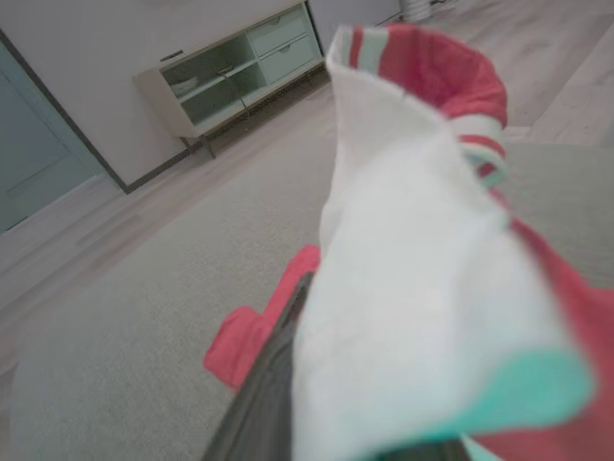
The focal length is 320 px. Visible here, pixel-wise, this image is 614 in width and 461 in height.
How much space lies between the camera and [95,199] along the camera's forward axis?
2153 millimetres

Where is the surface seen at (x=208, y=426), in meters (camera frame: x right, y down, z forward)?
(-0.055, 0.109, 0.171)

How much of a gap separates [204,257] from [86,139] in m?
1.857

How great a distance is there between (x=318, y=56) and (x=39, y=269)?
196.4cm

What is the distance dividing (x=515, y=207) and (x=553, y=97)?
3.862 feet

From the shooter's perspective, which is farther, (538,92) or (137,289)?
(538,92)

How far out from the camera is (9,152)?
84.93 inches

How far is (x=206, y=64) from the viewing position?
1.822 m

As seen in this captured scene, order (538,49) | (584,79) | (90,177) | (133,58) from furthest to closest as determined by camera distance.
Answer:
(90,177) → (133,58) → (538,49) → (584,79)

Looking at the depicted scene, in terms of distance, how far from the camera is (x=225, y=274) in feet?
0.903

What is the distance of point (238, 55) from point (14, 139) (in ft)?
5.131

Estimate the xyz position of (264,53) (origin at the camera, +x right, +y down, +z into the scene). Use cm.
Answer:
(-23.7, -100.4, 189.5)

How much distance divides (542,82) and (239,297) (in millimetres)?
1429

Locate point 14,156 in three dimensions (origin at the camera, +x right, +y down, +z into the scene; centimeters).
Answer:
(-190.0, -47.8, 218.1)

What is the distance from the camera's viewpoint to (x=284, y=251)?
264 millimetres

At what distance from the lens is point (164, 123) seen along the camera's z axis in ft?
6.419

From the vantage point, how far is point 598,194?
182mm

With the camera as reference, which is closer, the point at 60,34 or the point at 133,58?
the point at 60,34

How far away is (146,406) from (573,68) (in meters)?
1.627

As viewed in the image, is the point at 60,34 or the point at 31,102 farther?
the point at 31,102

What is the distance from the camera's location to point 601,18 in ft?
4.634

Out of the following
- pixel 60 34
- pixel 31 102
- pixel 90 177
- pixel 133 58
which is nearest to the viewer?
pixel 60 34

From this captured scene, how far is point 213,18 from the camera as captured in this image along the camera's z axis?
1986 millimetres
